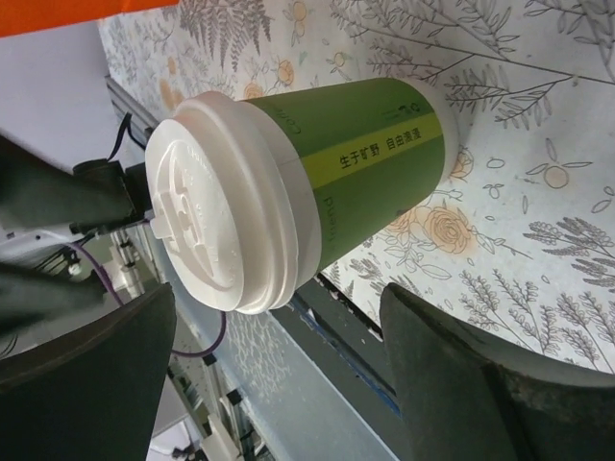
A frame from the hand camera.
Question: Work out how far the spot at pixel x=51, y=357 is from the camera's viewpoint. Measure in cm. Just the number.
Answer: 7.5

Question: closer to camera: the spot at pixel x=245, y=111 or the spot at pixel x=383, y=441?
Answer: spot at pixel x=245, y=111

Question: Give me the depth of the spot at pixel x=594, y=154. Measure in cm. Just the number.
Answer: 15.9

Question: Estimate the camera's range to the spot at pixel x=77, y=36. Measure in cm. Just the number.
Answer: 66.2

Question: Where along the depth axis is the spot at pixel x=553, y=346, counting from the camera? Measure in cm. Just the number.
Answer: 20.4

